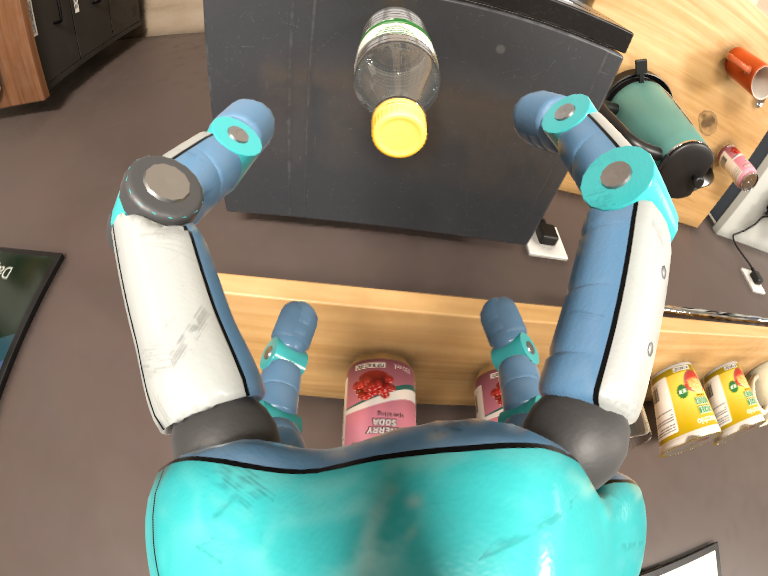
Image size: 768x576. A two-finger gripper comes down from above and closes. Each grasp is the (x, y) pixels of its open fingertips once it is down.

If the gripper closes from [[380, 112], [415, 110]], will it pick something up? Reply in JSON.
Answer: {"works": false, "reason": "too_narrow"}

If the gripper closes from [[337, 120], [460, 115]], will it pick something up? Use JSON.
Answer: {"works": true}

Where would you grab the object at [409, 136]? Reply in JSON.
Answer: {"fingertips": [[355, 113], [440, 110]]}

